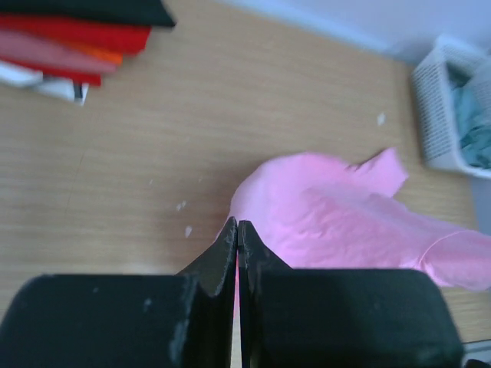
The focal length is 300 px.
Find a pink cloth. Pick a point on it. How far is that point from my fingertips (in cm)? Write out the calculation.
Where the fingertips would meet: at (239, 222), depth ~ 14.9 cm
Pink cloth: at (19, 46), depth ~ 37.8 cm
Forward = object depth - fingertip depth = 37.8 - 14.9 = 22.9 cm
Right of the fingertips ~ -28.5 cm
Down from the fingertips ~ -19.5 cm
Total distance = sqrt(forward**2 + right**2 + down**2) = sqrt(22.9**2 + (-28.5)**2 + (-19.5)**2) = 41.4 cm
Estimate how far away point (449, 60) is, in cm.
78.2
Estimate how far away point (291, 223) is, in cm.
55.8
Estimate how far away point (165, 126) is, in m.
0.506
